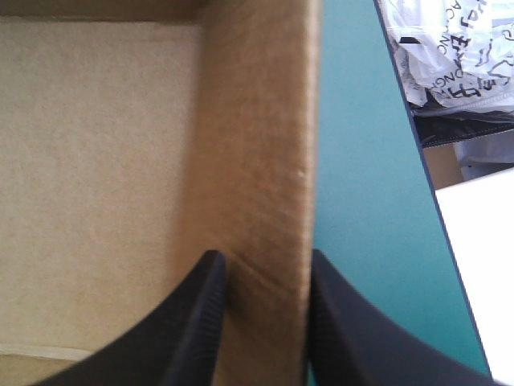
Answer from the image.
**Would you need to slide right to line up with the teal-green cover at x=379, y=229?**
yes

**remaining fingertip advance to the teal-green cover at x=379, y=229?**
10.7 centimetres along the approach axis.

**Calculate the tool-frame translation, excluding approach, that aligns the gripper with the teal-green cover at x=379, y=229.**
Move 7.2 centimetres right and 4.1 centimetres down.

